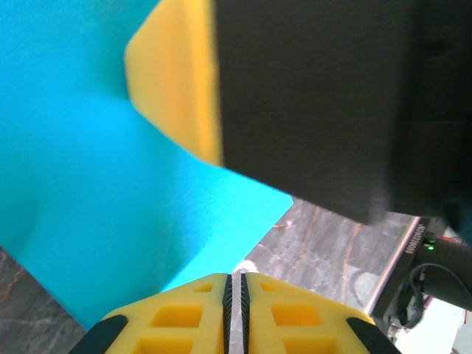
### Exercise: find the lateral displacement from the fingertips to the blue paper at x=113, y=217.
3.6 centimeters left

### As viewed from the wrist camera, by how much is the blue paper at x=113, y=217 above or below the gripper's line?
2.5 centimeters up

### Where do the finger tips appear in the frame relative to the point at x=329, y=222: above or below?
below

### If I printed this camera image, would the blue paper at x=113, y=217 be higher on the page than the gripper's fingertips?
yes

